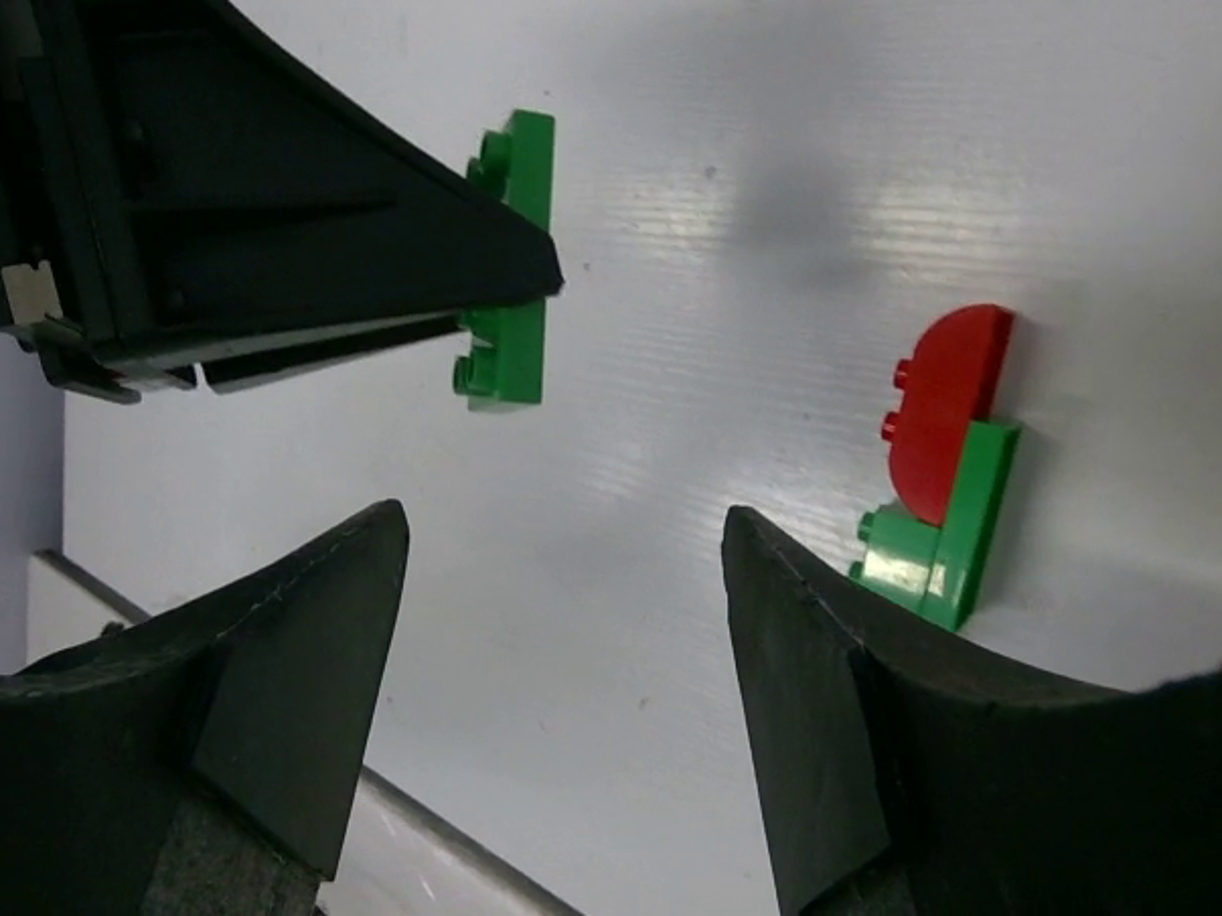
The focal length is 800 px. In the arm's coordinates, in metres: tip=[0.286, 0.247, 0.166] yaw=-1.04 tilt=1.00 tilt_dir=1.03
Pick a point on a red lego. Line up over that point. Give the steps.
Red lego: pixel (949, 377)
Spot straight below the gripper: (839, 466)
Gap right in the image ≈ 0.040 m
Gap up in the image ≈ 0.029 m
Image right, in the arm's axes = (cos(yaw), sin(yaw)) = (cos(-1.04), sin(-1.04)) = (0.506, -0.862)
Image up, in the arm's axes = (-sin(yaw), cos(yaw)) = (0.862, 0.506)
Move = gap right × image right + gap up × image up = 0.040 × (0.506, -0.862) + 0.029 × (0.862, 0.506) = (0.045, -0.020) m
Goal = tip + move = (0.286, 0.247) + (0.045, -0.020) = (0.331, 0.227) m
Length of the move = √(0.045² + (-0.020)²) = 0.049 m
Lined up before moving (within 0.02 m)? 0.049 ≥ 0.02, so no
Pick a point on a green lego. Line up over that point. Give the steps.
Green lego: pixel (513, 167)
Spot straight below the gripper: (839, 466)
Gap right in the image ≈ -0.019 m
Gap up in the image ≈ 0.072 m
Image right, in the arm's axes = (cos(yaw), sin(yaw)) = (cos(-1.04), sin(-1.04)) = (0.506, -0.862)
Image up, in the arm's axes = (-sin(yaw), cos(yaw)) = (0.862, 0.506)
Move = gap right × image right + gap up × image up = -0.019 × (0.506, -0.862) + 0.072 × (0.862, 0.506) = (0.052, 0.053) m
Goal = tip + move = (0.286, 0.247) + (0.052, 0.053) = (0.338, 0.300) m
Length of the move = √(0.052² + 0.053²) = 0.074 m
Lined up before moving (within 0.02 m)? 0.074 ≥ 0.02, so no
